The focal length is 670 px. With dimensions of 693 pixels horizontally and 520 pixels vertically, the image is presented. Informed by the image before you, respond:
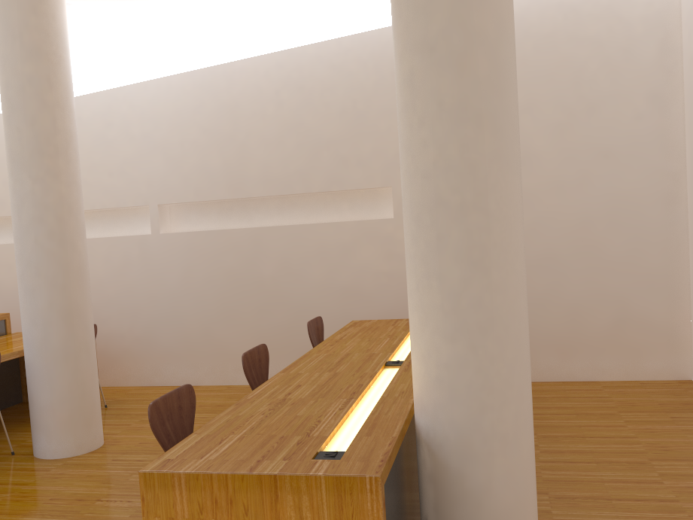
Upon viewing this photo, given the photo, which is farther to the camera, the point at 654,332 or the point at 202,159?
the point at 202,159

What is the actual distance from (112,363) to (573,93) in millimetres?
4617

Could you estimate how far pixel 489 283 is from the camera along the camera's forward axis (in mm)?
2221

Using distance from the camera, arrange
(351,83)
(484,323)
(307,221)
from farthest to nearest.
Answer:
(307,221) > (351,83) > (484,323)

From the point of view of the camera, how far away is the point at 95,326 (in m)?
5.33

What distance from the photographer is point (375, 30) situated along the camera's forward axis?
5.45 metres

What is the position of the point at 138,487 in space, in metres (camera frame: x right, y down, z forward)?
(-1.12, 1.22, 3.58)

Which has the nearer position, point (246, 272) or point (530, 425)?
point (530, 425)

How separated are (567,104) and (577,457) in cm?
280

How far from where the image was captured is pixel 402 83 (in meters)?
2.31

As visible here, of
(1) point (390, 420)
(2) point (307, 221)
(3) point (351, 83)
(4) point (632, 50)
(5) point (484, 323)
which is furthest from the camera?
(2) point (307, 221)

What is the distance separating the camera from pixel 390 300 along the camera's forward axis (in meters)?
5.56

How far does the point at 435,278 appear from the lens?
7.42 feet

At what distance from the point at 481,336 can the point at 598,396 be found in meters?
3.01

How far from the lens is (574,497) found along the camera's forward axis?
310 cm

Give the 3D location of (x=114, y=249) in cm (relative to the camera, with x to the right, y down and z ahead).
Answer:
(-211, -10, 608)

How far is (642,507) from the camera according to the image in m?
2.94

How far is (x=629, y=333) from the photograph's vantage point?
5.17 metres

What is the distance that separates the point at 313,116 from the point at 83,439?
3.06 meters

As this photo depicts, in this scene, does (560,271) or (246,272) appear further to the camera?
(246,272)

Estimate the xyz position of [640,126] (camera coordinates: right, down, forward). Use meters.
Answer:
(2.23, -1.01, 5.06)

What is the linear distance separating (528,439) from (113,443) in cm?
306

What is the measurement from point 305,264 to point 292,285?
0.22 m
